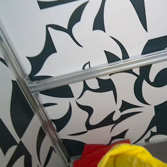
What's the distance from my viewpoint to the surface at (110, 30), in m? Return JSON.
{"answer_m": 0.553}
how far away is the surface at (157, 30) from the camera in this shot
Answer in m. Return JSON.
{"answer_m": 0.528}
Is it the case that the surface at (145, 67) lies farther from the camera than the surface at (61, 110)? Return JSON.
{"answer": false}
